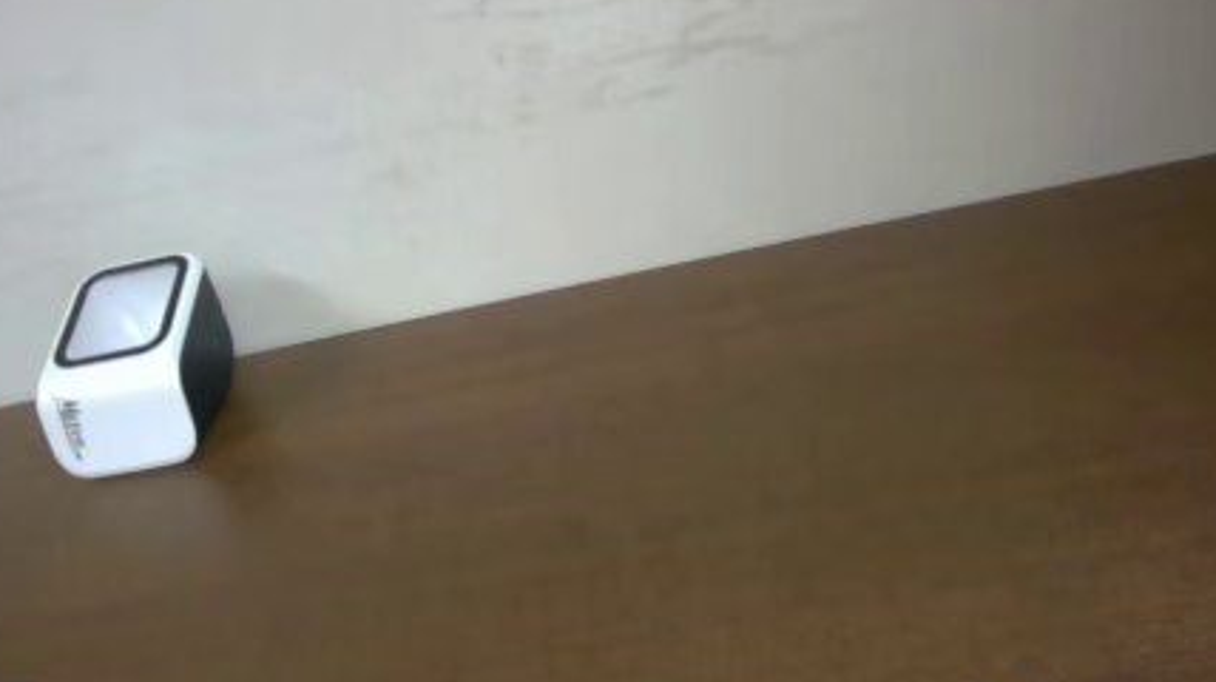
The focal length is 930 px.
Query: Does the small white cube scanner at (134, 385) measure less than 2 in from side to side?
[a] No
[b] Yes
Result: [a] No
